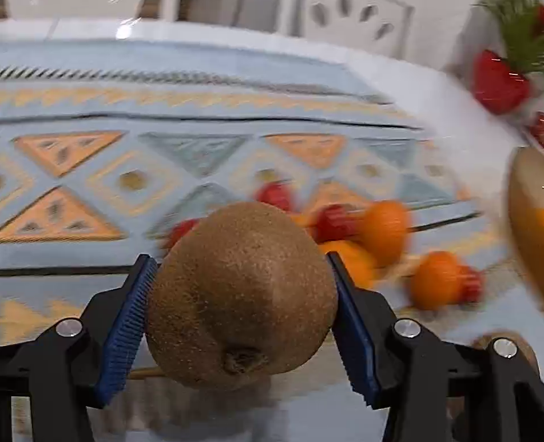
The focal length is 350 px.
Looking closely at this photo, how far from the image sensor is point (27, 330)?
0.139 m

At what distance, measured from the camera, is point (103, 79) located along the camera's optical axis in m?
0.276

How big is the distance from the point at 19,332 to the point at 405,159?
1.162 feet

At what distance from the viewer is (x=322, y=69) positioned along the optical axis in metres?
0.458

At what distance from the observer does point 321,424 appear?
16.3 cm

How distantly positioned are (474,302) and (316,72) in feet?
1.133

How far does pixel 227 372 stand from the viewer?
9.2cm

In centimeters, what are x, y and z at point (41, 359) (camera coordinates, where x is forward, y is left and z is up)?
(6.1, 4.9, -3.3)

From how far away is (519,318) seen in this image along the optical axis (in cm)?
25.3

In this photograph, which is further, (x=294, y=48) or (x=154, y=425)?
(x=294, y=48)

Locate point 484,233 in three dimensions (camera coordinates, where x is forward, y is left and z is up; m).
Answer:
(0.314, -0.217, -0.019)

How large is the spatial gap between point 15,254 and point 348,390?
0.656 feet

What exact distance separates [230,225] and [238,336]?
3.0 centimetres

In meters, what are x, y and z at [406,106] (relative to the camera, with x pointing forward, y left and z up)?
(0.478, -0.203, 0.163)

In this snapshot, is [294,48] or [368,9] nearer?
[294,48]

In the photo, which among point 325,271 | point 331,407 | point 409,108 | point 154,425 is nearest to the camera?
point 325,271

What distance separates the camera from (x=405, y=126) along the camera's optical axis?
390 mm

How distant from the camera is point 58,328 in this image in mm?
72

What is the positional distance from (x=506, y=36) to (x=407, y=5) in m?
0.243

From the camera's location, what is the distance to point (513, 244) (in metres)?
0.313

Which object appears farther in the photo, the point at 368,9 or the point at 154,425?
the point at 368,9

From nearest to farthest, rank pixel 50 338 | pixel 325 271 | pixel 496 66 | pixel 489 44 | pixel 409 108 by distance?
1. pixel 50 338
2. pixel 325 271
3. pixel 409 108
4. pixel 496 66
5. pixel 489 44

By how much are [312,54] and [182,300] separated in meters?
0.494
